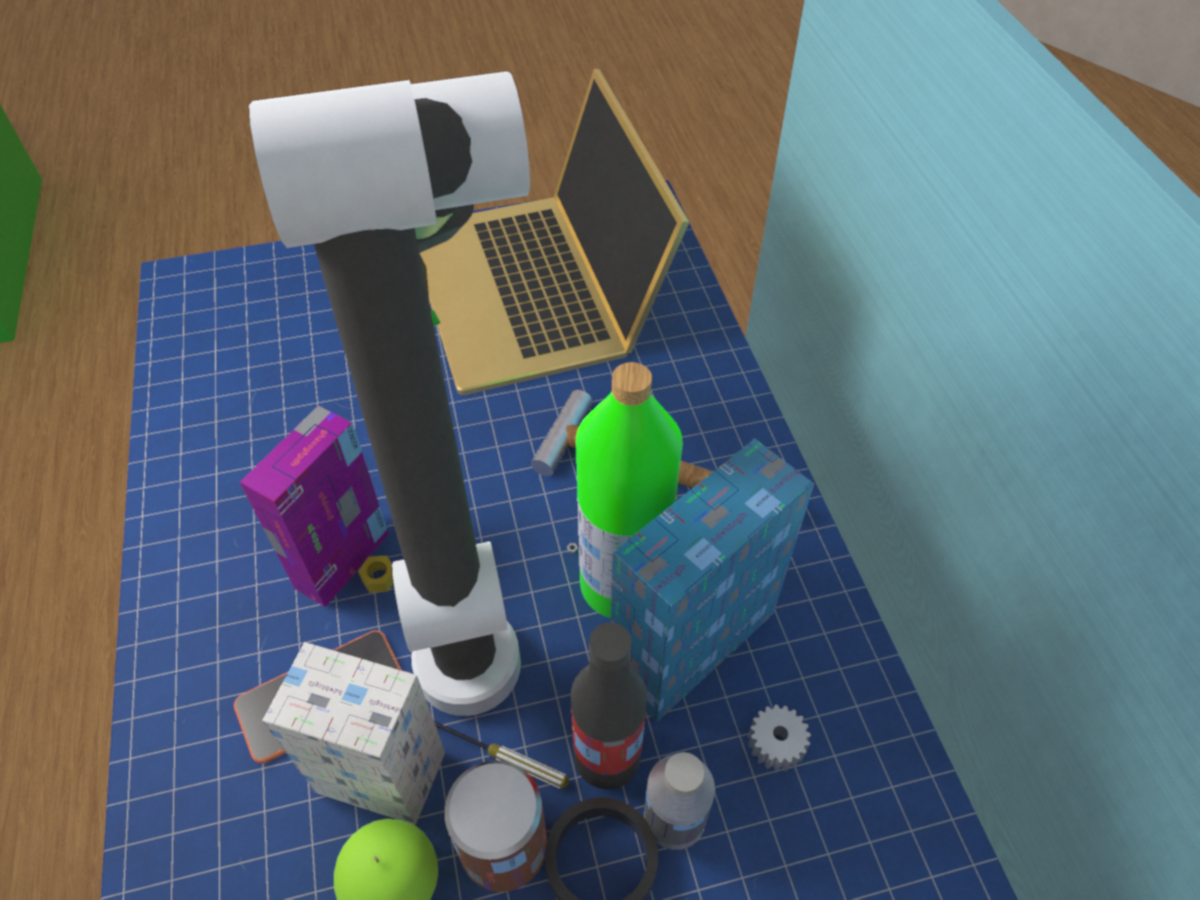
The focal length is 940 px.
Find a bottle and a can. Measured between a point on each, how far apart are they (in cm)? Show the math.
Bottle: at (622, 475), depth ≈ 74.8 cm
Can: at (497, 825), depth ≈ 70.8 cm
Difference across the image ≈ 27.9 cm
Depth difference = 74.8 − 70.8 = 4.0 cm
Straight-line distance = √(difference across the image² + depth difference²) = √(27.9² + 4.0²) = 28.2 cm
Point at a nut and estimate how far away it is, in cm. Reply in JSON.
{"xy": [373, 567], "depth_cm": 96.2}
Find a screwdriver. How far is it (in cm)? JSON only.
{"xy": [518, 759], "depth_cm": 83.8}
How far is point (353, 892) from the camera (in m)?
0.719
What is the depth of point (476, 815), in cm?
71.3
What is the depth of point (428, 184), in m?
0.491
